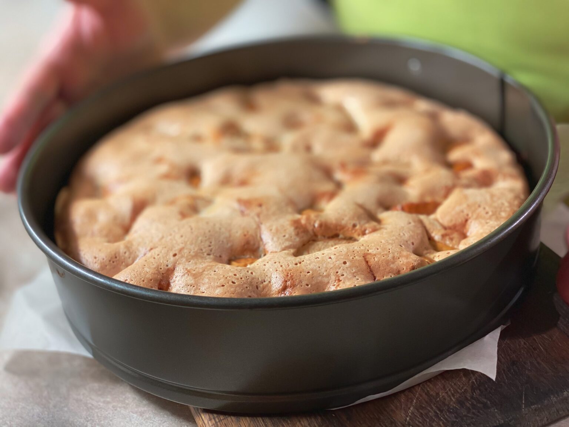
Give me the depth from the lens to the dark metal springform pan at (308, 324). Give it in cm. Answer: Around 37.5 cm.
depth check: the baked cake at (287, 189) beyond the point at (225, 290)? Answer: Yes.
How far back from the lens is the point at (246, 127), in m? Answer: Around 0.547 m.
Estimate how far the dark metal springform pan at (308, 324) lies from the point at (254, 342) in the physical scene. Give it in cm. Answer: Around 2.6 cm.
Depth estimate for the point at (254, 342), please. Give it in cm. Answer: Around 38.1 cm.
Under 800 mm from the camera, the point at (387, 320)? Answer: Yes.
